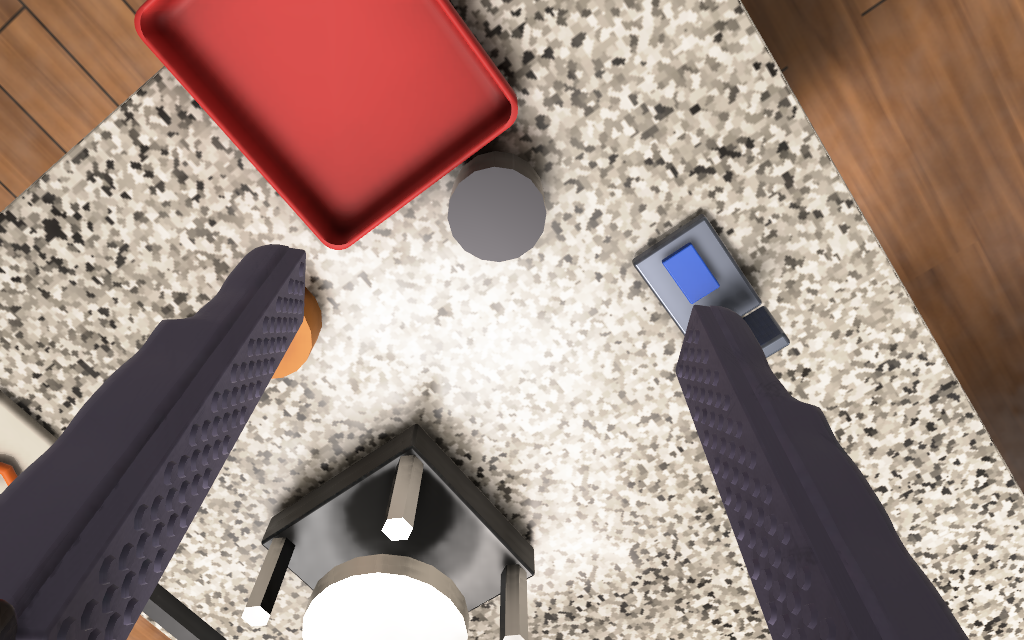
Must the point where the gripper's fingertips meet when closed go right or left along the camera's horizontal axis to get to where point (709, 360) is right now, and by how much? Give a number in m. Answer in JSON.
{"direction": "right", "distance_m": 0.041}

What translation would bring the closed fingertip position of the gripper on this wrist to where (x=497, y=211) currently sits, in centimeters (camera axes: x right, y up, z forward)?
(-0.4, 5.1, 21.2)

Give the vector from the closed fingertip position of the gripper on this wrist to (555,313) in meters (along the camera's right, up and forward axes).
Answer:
(0.027, 0.002, 0.271)

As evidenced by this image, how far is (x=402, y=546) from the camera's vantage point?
1.565ft

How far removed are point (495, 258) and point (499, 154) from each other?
53 mm

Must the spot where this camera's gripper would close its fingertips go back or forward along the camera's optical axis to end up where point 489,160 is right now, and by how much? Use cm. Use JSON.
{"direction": "forward", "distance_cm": 21.6}

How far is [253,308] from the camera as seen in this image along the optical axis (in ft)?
0.44

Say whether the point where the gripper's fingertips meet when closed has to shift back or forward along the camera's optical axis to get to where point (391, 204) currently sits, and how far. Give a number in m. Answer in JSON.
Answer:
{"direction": "forward", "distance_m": 0.229}

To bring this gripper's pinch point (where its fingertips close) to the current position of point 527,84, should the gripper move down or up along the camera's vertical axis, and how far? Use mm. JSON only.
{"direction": "up", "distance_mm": 114}

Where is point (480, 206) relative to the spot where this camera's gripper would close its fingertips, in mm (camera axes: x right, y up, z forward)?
(-12, 53, 211)

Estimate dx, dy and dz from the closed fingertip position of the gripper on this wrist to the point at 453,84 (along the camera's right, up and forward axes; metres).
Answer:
(-0.025, 0.113, 0.215)

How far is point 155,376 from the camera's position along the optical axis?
11.1cm

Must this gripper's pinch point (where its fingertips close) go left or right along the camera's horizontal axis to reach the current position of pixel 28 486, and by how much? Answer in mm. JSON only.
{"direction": "left", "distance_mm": 51}

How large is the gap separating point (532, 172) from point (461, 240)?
0.163 feet

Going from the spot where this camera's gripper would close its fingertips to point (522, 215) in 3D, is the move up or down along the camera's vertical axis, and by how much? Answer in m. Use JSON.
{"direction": "up", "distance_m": 0.049}

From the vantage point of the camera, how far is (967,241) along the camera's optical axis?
1.39 m

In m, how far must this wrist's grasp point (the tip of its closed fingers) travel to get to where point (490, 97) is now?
0.24

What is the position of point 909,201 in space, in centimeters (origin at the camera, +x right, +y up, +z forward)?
(68.6, 20.4, 136.1)

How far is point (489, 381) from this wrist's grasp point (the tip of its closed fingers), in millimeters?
292

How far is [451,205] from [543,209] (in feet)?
0.14
